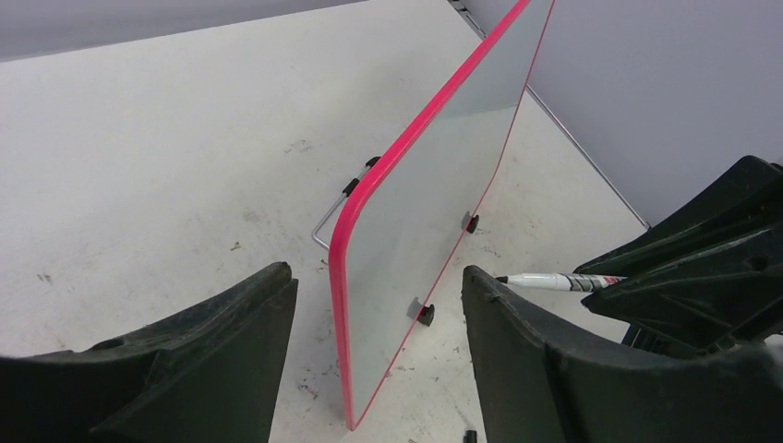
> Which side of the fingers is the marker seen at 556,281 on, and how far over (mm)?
94 millimetres to the right.
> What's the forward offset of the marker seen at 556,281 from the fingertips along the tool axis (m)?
0.031 metres.
